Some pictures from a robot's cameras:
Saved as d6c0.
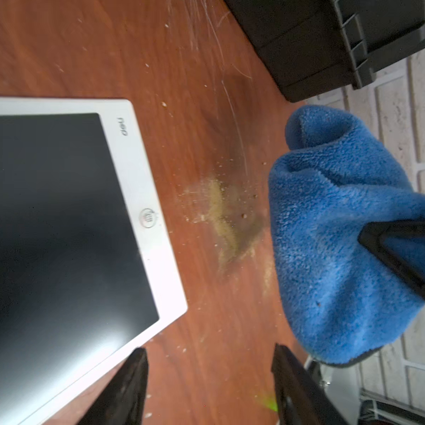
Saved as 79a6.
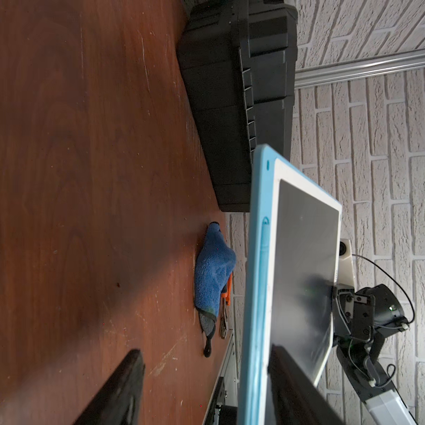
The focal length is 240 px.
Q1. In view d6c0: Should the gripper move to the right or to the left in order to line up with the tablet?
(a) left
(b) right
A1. a

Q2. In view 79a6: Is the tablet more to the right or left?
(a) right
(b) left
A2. a

